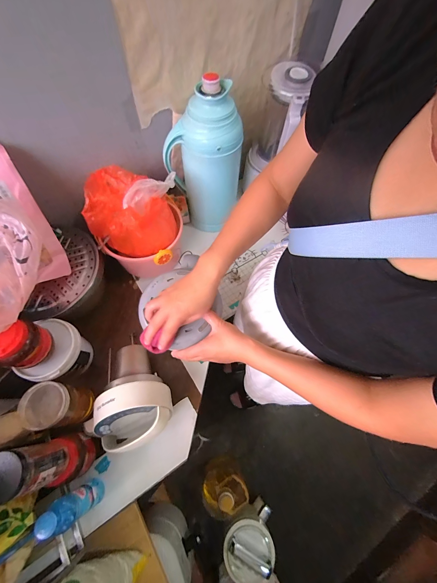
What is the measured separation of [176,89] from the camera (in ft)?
1.89

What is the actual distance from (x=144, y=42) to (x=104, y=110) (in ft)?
0.49

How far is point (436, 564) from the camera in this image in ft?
3.03

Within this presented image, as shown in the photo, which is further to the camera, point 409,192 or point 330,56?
point 330,56

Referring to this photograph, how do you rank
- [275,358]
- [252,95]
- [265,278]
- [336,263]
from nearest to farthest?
[336,263] < [275,358] < [265,278] < [252,95]

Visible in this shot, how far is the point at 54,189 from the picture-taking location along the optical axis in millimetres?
586

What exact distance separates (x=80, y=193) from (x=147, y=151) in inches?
8.16

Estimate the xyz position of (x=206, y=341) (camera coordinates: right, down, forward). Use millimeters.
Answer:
(-22, 89, 426)

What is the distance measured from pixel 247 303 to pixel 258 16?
0.67m

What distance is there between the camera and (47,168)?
1.802 ft

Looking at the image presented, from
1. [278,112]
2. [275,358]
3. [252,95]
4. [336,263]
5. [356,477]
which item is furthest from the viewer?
[356,477]

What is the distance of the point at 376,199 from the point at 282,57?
731 millimetres

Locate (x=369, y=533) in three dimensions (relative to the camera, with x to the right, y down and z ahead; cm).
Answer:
(62.6, 99.9, 99.0)

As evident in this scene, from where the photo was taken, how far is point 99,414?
45.1cm

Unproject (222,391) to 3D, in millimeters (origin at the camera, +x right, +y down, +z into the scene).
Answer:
(19, 528, 1266)

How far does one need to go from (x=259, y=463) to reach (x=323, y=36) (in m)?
1.58

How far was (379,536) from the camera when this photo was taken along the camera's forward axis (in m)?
0.98

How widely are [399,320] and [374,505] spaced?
1.34m

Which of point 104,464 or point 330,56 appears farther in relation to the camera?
point 330,56

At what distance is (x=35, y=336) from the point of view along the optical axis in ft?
1.54

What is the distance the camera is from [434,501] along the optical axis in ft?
3.33

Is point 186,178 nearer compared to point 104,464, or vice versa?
point 104,464

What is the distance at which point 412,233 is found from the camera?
0.600 ft
